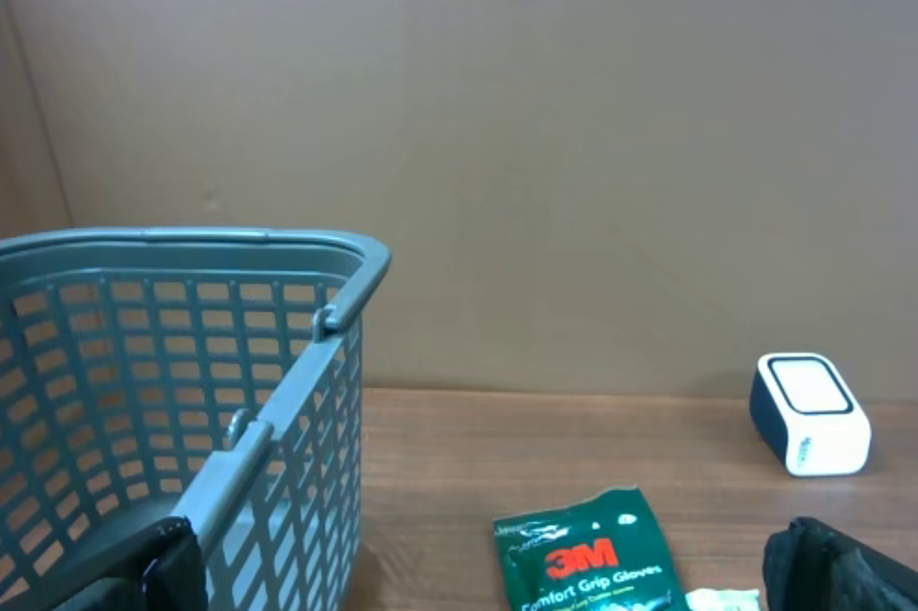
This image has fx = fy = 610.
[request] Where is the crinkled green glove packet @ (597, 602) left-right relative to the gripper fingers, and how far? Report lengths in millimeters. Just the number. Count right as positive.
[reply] +77
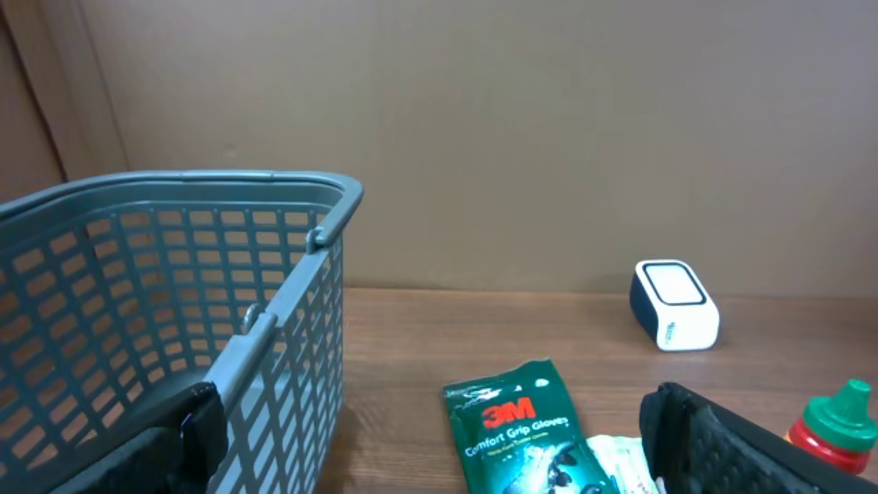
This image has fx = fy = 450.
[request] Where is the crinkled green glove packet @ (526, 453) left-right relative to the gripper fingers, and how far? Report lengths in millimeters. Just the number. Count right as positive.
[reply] +85
